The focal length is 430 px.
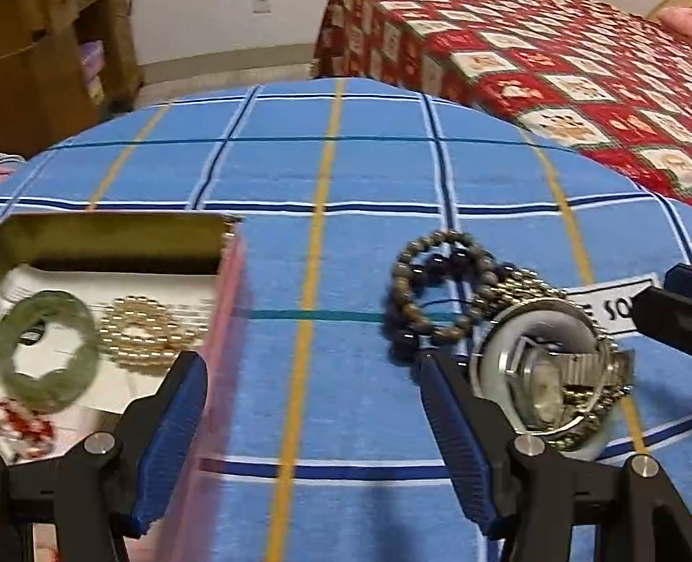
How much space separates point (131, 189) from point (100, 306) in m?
0.10

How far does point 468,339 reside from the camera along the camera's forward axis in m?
0.20

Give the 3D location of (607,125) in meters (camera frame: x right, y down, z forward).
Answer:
(0.295, -0.164, 0.383)

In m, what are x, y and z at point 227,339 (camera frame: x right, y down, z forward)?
(-0.045, 0.023, 0.157)

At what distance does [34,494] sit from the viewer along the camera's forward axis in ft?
0.19

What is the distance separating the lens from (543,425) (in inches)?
5.80

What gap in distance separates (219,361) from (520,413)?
11.5cm

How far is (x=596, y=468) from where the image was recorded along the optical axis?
0.237ft

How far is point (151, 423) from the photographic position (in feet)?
0.27

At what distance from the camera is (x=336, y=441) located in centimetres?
16.2

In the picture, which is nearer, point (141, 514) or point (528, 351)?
point (141, 514)

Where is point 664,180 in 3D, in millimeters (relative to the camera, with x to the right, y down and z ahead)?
(301, -86, 306)

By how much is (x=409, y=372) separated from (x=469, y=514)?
11.0 cm

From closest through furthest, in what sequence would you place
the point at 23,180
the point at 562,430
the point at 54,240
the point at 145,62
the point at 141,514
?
the point at 141,514, the point at 562,430, the point at 54,240, the point at 23,180, the point at 145,62

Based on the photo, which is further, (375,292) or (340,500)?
(375,292)

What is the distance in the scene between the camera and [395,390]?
7.06 inches

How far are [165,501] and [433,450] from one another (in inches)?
4.48

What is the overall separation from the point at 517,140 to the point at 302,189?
0.581ft

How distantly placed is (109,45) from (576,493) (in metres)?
1.98

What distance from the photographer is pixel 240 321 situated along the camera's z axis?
0.600 ft

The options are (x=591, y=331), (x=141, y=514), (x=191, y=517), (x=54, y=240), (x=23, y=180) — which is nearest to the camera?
(x=141, y=514)

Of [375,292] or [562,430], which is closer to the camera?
[562,430]

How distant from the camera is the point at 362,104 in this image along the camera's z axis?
34.1 cm
